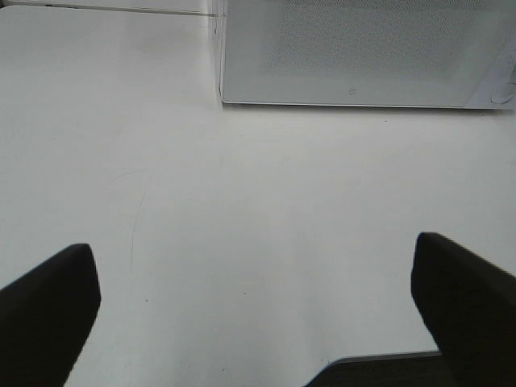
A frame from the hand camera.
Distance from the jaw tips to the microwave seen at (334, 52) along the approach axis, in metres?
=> 0.383
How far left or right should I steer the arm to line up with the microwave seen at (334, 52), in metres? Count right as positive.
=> +0.096
